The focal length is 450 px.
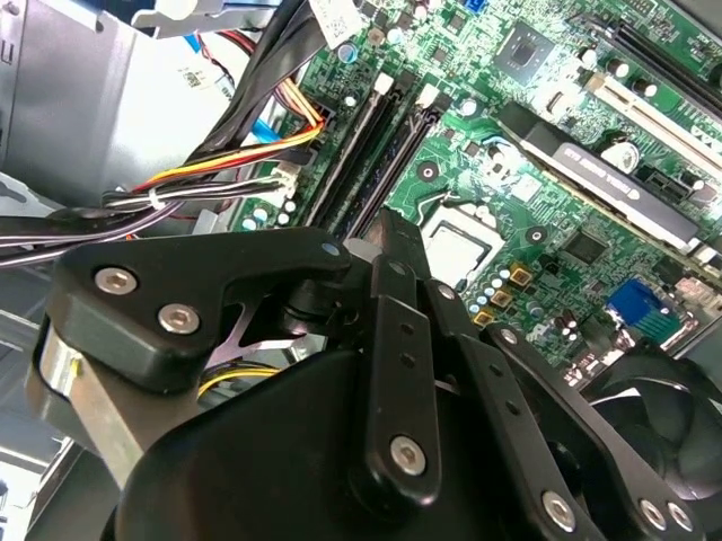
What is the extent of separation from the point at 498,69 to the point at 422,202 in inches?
2.99

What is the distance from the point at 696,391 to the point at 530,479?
7.29 inches

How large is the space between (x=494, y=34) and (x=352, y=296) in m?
0.163

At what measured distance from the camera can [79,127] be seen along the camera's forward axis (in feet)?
0.851

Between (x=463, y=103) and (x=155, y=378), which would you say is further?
(x=463, y=103)

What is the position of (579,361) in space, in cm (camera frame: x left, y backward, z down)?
(-14.9, -30.0, 6.4)

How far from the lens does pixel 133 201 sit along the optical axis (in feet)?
0.643

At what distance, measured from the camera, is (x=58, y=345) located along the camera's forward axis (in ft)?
0.242

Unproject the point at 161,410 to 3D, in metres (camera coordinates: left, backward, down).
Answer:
(0.031, -0.070, 0.023)

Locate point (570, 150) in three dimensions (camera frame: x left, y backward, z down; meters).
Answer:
(-0.078, -0.165, -0.043)

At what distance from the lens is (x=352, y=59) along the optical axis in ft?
0.702

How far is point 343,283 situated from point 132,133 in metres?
0.210

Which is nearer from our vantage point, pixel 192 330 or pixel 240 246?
pixel 192 330

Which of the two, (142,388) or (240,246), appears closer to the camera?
(142,388)

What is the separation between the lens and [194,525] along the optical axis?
0.168ft

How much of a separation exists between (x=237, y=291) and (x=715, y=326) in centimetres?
26.2

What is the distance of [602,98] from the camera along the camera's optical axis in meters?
0.208

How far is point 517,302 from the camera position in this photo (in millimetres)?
282

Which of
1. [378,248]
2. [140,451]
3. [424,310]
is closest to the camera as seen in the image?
[140,451]

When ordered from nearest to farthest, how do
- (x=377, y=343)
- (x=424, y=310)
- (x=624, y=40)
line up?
(x=377, y=343) < (x=424, y=310) < (x=624, y=40)

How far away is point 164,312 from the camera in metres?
0.073

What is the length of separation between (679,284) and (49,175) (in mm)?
376

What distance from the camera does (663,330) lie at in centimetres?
25.2
